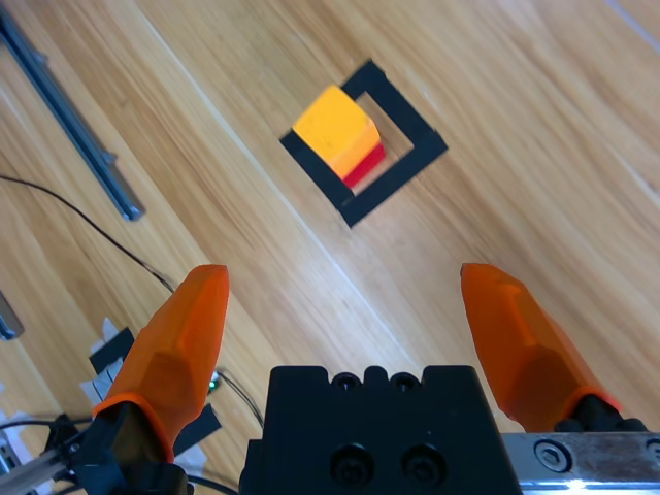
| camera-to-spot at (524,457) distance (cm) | 7.3 |
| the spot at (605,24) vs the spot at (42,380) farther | spot at (42,380) |
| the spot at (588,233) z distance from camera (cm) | 30.0 |
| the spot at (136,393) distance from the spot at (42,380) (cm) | 42.5 |
